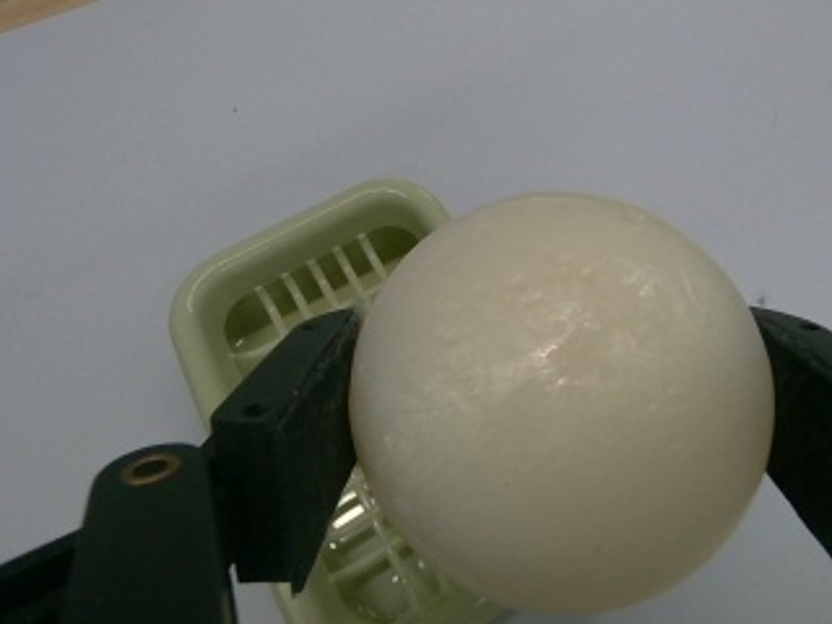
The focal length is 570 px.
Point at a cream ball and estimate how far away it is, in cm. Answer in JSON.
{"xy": [562, 396], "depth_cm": 7.3}
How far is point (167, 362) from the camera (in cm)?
18.5
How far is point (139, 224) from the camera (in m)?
0.206
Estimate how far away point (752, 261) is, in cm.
19.6
